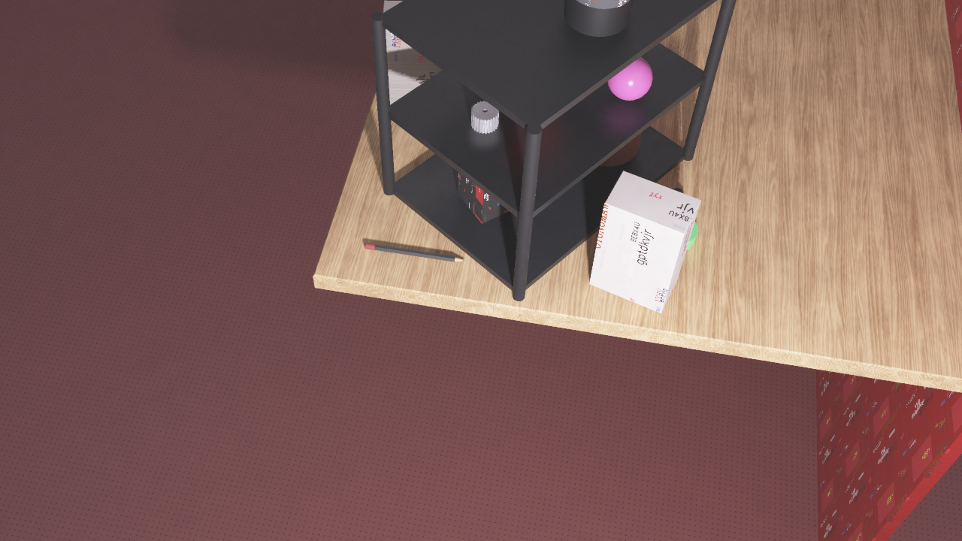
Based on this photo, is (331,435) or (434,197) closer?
(434,197)

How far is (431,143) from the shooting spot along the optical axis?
4.241 ft

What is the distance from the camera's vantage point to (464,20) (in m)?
1.206

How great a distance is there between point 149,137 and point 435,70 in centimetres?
129.0

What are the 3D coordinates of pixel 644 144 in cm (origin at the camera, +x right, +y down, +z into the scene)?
(23.3, -17.9, 150.3)

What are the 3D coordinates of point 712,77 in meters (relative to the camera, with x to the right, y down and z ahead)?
(0.301, -0.252, 1.371)

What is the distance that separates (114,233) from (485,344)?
87.5 cm

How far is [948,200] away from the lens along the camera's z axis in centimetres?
146.8

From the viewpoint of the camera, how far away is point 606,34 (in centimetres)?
119.4

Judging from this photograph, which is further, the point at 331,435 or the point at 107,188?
the point at 107,188

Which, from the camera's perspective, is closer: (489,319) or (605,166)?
(605,166)

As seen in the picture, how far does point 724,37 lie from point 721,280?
0.310 m

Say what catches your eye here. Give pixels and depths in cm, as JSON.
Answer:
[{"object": "ball", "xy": [632, 80], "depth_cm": 130.2}, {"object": "pencil", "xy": [412, 252], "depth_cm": 138.1}]

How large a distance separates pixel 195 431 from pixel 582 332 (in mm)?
814

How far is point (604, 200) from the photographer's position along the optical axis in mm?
1438

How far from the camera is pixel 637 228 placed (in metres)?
1.240

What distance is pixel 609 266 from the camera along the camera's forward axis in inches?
51.92

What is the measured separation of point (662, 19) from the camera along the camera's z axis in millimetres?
1216
